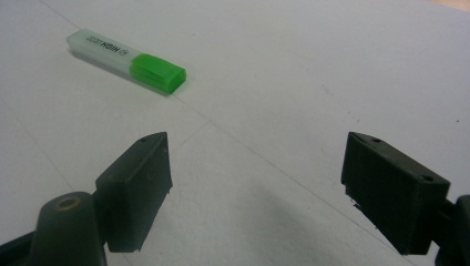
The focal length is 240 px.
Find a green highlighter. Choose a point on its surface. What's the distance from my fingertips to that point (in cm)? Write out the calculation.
Where the fingertips would meet: at (253, 146), depth: about 11.2 cm
Green highlighter: at (145, 68), depth: about 18.9 cm
Forward = object depth - fingertip depth = 18.9 - 11.2 = 7.7 cm
Right of the fingertips: about -7.8 cm
Down from the fingertips: about -5.7 cm
Total distance = sqrt(forward^2 + right^2 + down^2) = sqrt(7.7^2 + (-7.8)^2 + (-5.7)^2) = 12.4 cm
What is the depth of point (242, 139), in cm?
16.9
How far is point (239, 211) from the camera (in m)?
0.139
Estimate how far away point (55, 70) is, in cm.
21.0
